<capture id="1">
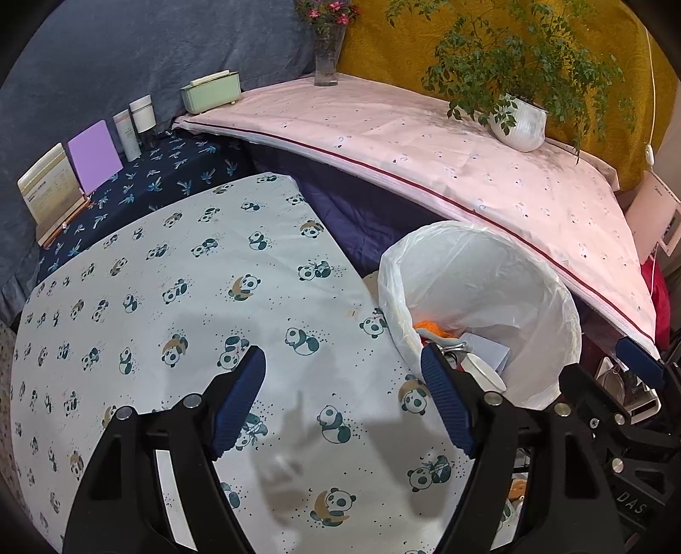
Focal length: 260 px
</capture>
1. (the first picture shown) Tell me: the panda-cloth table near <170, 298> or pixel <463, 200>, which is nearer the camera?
the panda-cloth table near <170, 298>
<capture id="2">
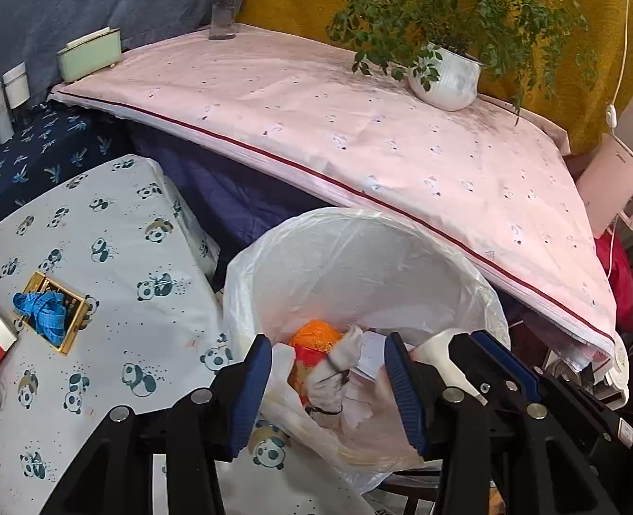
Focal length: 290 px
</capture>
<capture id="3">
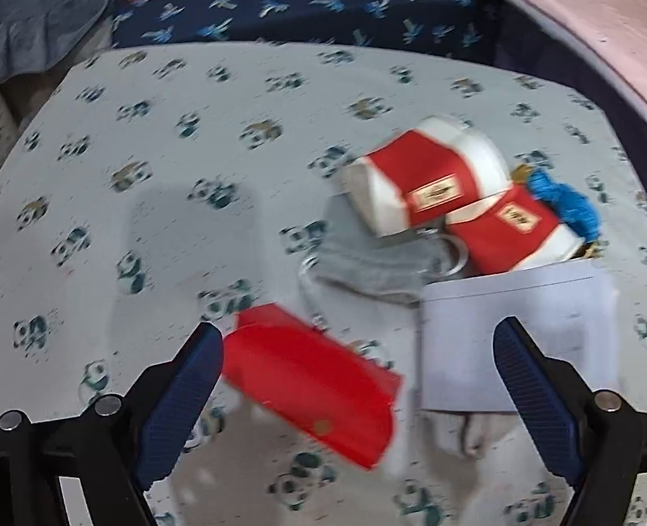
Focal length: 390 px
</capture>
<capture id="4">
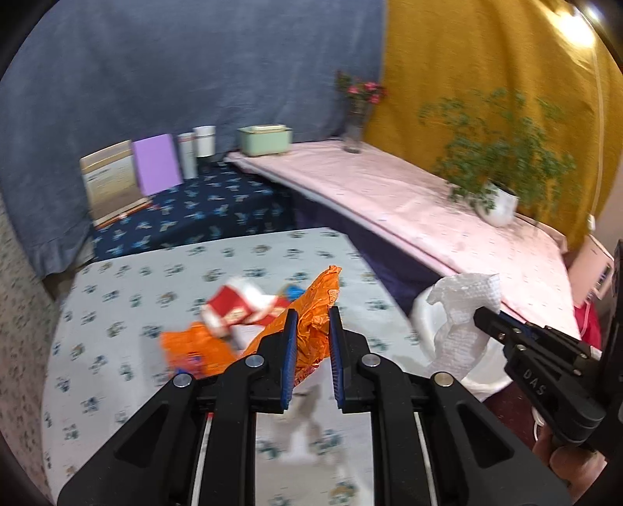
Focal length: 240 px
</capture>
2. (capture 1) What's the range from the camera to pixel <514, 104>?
~407 mm
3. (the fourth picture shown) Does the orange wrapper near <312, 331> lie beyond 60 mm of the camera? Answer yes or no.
yes
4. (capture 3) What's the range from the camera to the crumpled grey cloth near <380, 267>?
~239 mm
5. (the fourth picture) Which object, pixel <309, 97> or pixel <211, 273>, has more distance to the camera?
pixel <309, 97>
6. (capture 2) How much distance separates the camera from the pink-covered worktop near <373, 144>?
~358 mm
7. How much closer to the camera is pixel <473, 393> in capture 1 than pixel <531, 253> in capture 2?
204 mm
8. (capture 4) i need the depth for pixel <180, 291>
~377 mm
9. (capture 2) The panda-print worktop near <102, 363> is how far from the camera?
~176 mm
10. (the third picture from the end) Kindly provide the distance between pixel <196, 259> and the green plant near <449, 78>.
~554 mm
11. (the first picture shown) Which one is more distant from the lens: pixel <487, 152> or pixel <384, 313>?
pixel <487, 152>
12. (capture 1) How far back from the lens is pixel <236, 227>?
~323 mm
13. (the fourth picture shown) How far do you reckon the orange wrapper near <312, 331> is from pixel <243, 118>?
~1025 mm
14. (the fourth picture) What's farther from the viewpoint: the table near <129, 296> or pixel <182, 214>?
pixel <182, 214>
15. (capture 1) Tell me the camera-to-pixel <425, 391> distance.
~196 mm
